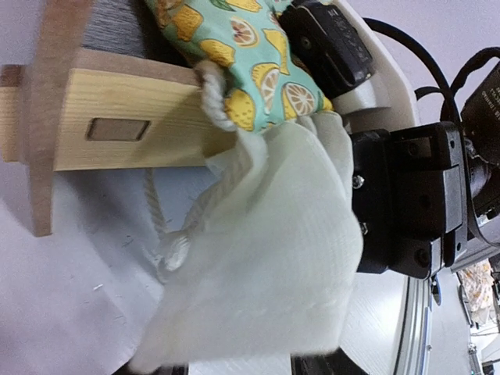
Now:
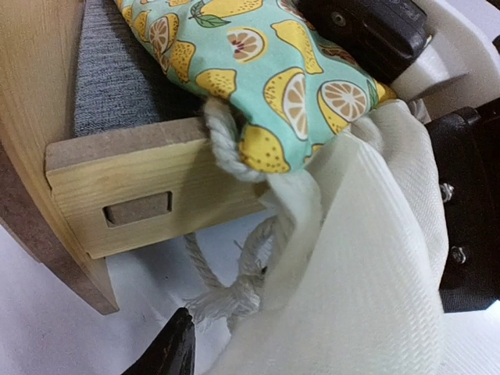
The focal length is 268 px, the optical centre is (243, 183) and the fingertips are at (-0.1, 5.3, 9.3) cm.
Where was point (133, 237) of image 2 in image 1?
[96, 157]
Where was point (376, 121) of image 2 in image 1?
[315, 122]
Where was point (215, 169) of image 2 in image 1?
[194, 113]
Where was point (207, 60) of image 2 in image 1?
[212, 32]
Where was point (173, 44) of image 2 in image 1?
[180, 7]
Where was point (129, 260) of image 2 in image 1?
[69, 190]
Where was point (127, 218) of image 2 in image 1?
[104, 135]
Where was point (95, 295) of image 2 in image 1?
[44, 207]
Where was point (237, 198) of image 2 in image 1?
[192, 150]
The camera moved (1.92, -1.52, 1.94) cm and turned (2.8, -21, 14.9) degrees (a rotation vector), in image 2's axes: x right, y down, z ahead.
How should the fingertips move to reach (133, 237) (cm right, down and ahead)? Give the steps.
In image 1: (96, 157)
Lens distortion: too large to triangulate
Depth ≈ 8.9 cm
Right of the camera ≈ -3.9 cm
Down from the camera ≈ 1.9 cm
Offset = (right, down, depth) - fingertips = (-3.9, 1.9, 8.9) - (-0.1, 5.3, 9.3) = (-3.8, -3.4, -0.4) cm
Would closing now pinch that exact spot? no
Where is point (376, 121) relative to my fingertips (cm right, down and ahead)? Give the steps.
In image 1: (315, 122)
Lens distortion: too large to triangulate
Depth ≈ 8.0 cm
Right of the camera ≈ 4.4 cm
Down from the camera ≈ -2.1 cm
Offset = (right, down, depth) - fingertips = (4.4, -2.1, 8.0) - (-0.1, 5.3, 9.3) = (4.5, -7.4, -1.3) cm
Would closing now pinch that exact spot? no
